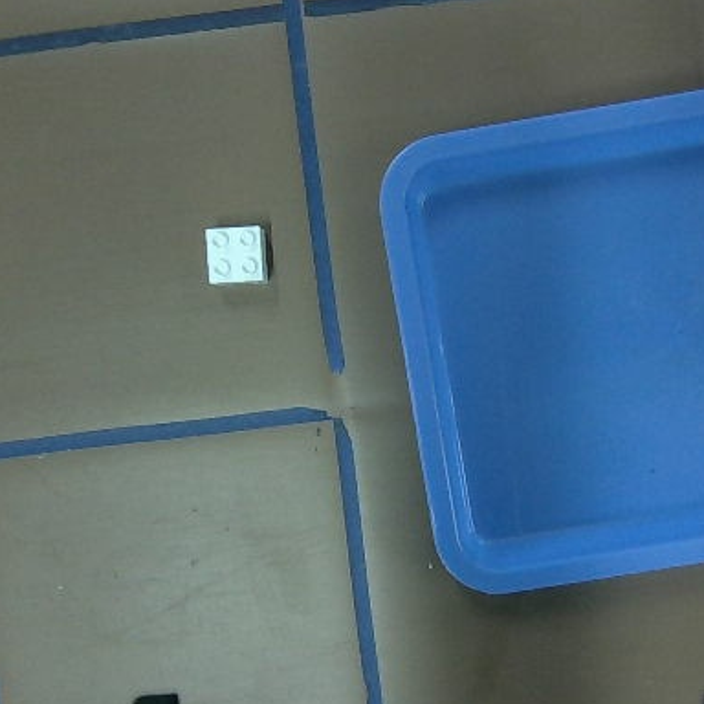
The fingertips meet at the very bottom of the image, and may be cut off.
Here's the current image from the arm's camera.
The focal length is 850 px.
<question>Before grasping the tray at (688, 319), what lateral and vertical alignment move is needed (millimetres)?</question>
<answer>Right by 169 mm; up by 63 mm</answer>
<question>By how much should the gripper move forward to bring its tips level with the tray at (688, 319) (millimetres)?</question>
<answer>361 mm</answer>
